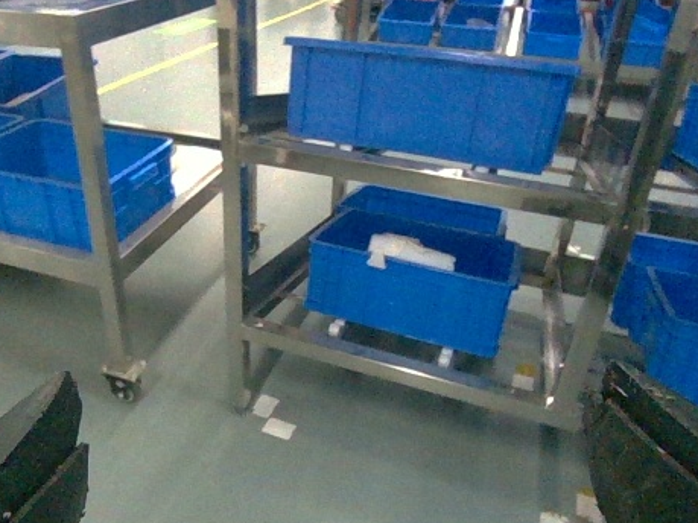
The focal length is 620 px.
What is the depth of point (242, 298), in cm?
129.5
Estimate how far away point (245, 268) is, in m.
1.265
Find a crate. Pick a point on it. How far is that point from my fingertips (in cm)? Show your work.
Where the fingertips would meet: pixel (338, 394), depth ≈ 10.0 cm
Crate: pixel (456, 309), depth ≈ 124.0 cm
Forward = object depth − fingertip depth = 124.0 − 10.0 = 114.0 cm
Right of the fingertips ≈ 33.7 cm
Down from the fingertips ≈ 8.7 cm
Distance = √(forward² + right² + down²) = √(114.0² + 33.7² + 8.7²) = 119.2 cm
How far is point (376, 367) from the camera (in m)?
1.238
